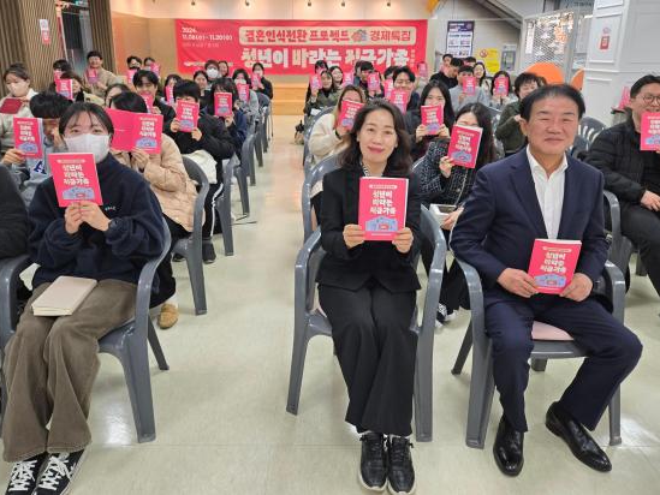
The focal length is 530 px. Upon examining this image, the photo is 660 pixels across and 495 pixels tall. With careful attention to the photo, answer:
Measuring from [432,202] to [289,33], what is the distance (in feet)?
33.6

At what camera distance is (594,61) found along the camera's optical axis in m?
7.41

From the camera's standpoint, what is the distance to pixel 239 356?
101 inches

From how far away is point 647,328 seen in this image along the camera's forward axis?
114 inches

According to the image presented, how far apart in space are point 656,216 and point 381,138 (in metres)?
1.88

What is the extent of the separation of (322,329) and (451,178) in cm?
142

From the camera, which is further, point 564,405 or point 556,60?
point 556,60

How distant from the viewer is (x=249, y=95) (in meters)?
6.43

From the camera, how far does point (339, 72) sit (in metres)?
7.36

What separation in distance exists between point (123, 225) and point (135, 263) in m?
0.22

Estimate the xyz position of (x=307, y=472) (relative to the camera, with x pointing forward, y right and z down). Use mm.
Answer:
(1847, -80, 787)

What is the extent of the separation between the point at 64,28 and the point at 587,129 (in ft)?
27.0

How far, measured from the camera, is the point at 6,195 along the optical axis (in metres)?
1.92

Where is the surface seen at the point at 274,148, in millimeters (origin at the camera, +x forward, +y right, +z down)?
(7990, -838, -1500)

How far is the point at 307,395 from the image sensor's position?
7.46ft

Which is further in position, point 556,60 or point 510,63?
point 510,63

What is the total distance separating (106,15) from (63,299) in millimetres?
9693

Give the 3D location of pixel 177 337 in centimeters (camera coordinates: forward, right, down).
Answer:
(272, -79, 46)

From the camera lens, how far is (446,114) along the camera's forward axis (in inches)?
140

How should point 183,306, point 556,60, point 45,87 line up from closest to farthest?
point 183,306 → point 45,87 → point 556,60

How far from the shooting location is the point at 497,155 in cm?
308

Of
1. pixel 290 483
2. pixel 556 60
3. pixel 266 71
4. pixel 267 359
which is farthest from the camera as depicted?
pixel 266 71

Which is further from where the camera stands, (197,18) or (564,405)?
(197,18)
